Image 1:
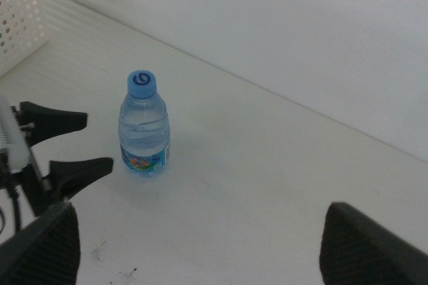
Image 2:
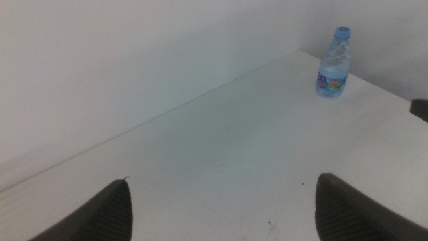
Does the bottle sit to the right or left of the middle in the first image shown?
left

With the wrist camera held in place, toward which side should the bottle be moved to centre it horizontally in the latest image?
left

